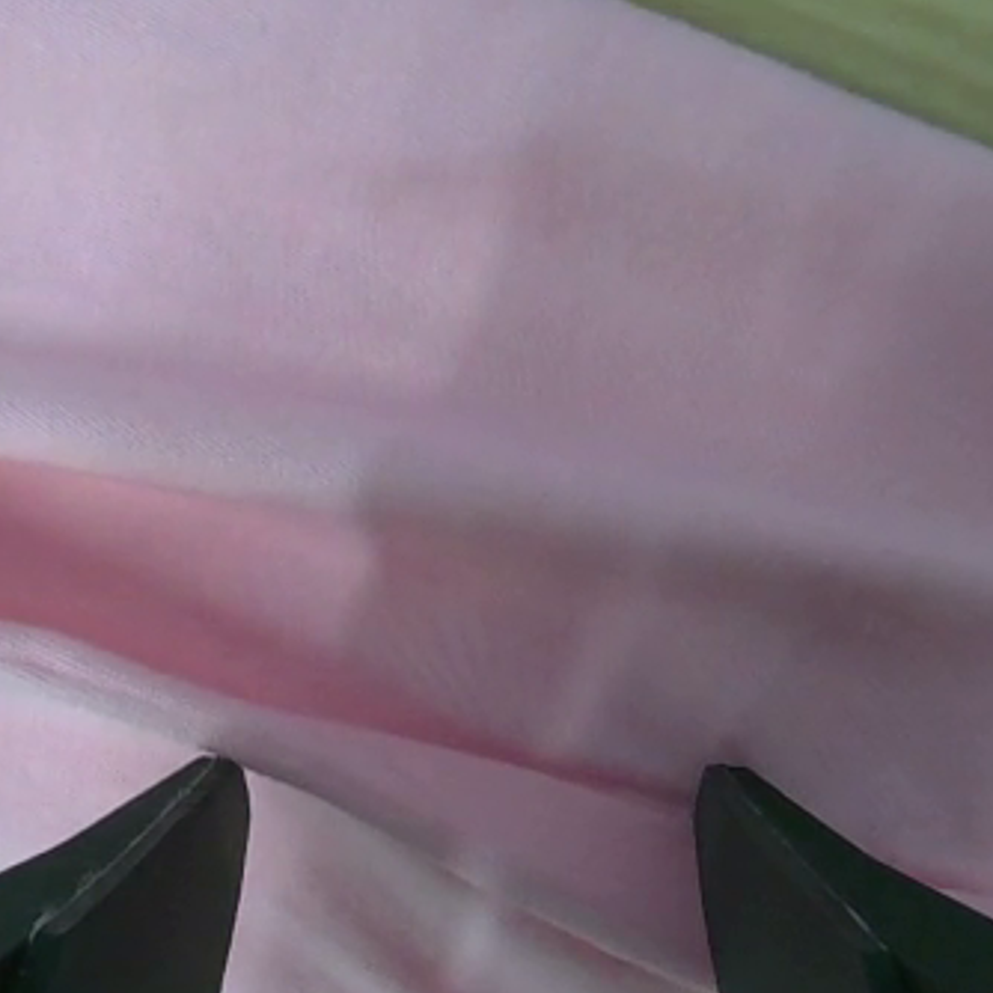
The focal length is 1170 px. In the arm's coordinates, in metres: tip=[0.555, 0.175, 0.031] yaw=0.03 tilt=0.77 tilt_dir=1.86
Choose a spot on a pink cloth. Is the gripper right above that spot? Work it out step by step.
Pink cloth: at (512, 295)
Going straight down, the gripper lands at: (484, 771)
Offset right in the picture ≈ 0.005 m
Offset up in the picture ≈ 0.063 m
Picture right, in the arm's axes = (cos(yaw), sin(yaw)) = (cos(0.03), sin(0.03)) = (1.000, 0.030)
Picture up, in the arm's axes = (-sin(yaw), cos(yaw)) = (-0.030, 1.000)
Move = offset right × picture right + offset up × picture up = 0.005 × (1.000, 0.030) + 0.063 × (-0.030, 1.000) = (0.003, 0.063) m
Goal = tip + move = (0.555, 0.175) + (0.003, 0.063) = (0.558, 0.238) m
Length of the move = √(0.003² + 0.063²) = 0.063 m
Lined up (within 0.02 m)? 0.063 ≥ 0.02, so no
